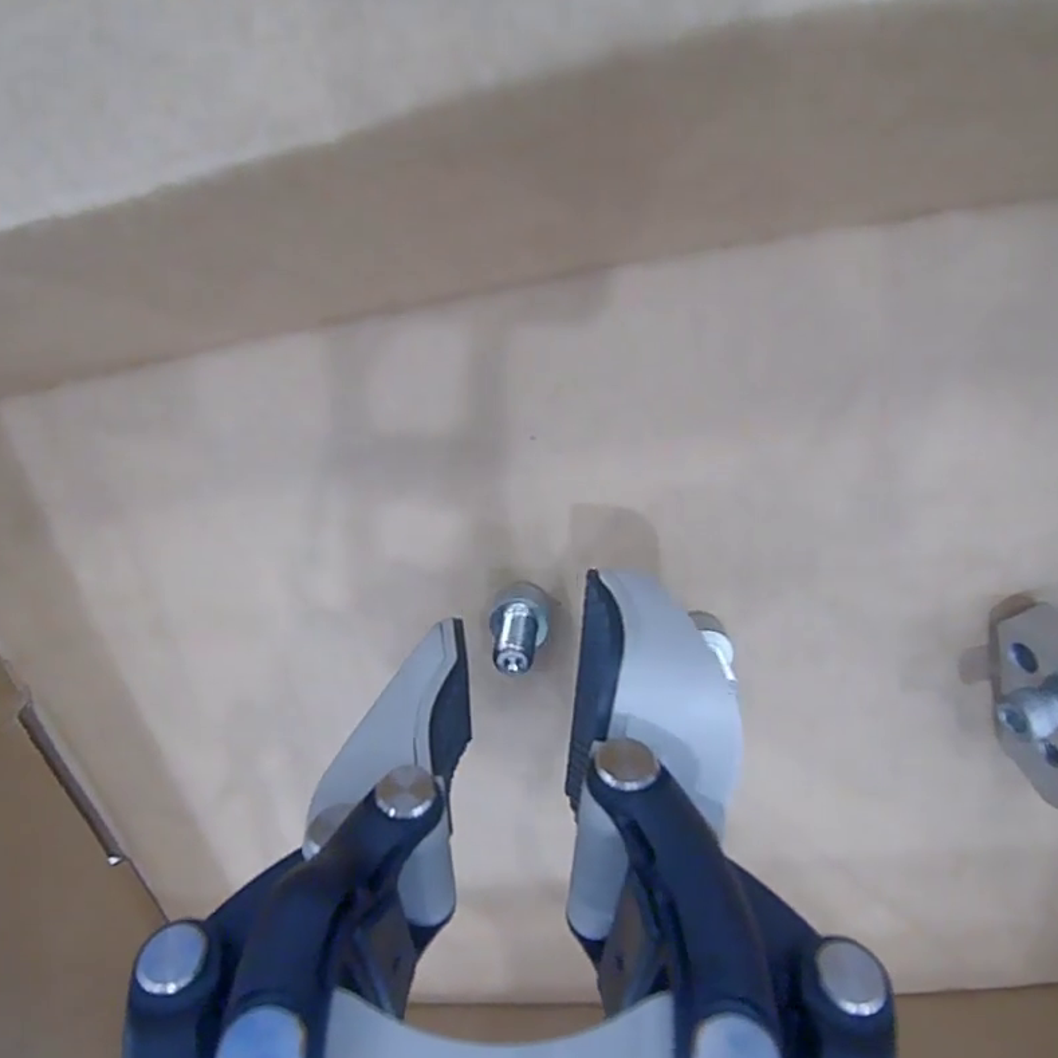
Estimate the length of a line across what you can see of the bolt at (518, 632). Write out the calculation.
Physical span ≈ 1.9 cm
Edges: (518, 582), (518, 675)
Span in the image = 675 - 582 = 93 px
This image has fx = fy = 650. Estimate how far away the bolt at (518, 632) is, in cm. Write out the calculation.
Distance = focal length × physical span / span in the image = 650 × 1.9 / 93 = 13.3 cm
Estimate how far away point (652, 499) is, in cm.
12.3
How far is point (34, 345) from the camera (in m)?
0.089
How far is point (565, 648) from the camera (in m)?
0.139
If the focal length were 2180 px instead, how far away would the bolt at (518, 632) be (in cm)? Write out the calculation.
Distance = focal length × physical span / span in the image = 2180 × 1.9 / 93 = 44.5 cm
